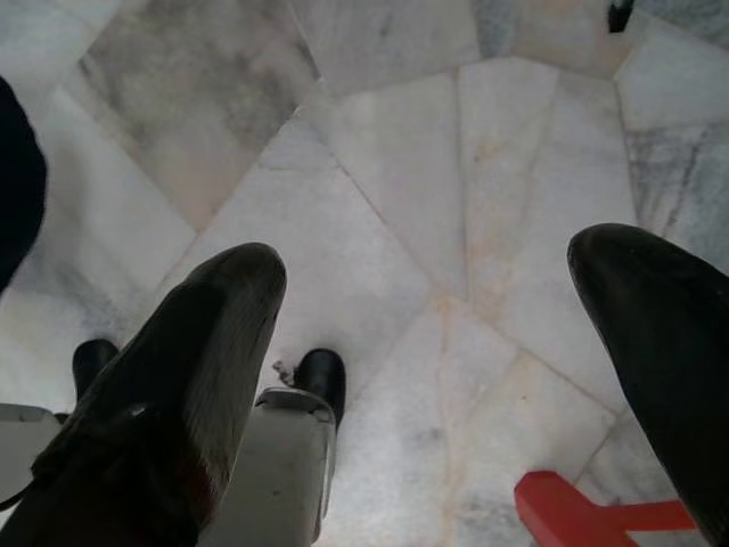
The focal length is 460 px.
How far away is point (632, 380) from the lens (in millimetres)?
81

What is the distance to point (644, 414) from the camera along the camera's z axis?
7.9 centimetres

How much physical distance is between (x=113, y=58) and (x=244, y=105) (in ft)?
0.69

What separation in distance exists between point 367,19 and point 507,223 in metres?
0.36

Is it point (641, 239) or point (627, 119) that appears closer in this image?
point (641, 239)

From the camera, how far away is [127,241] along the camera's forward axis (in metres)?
0.66

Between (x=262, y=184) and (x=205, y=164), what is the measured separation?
8.8 centimetres

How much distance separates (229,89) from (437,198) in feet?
1.12

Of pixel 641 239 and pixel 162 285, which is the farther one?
pixel 162 285

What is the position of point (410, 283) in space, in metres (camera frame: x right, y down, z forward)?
(0.067, 0.022, 0.653)

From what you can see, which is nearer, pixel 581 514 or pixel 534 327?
pixel 581 514

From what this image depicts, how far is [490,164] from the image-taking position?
2.181 ft

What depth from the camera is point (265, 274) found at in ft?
0.30

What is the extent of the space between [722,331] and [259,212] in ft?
2.09

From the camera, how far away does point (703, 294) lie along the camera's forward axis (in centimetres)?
6.8

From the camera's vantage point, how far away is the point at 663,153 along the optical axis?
66.8 cm

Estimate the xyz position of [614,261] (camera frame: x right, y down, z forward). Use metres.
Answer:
(0.047, -0.001, 0.086)

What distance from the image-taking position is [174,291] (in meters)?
0.08

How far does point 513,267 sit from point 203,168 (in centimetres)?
46.7

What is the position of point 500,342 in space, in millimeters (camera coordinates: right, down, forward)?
(193, 105, 648)

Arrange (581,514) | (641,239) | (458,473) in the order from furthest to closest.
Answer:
(458,473) → (581,514) → (641,239)

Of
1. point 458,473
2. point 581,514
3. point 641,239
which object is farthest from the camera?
point 458,473

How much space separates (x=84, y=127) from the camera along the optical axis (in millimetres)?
672
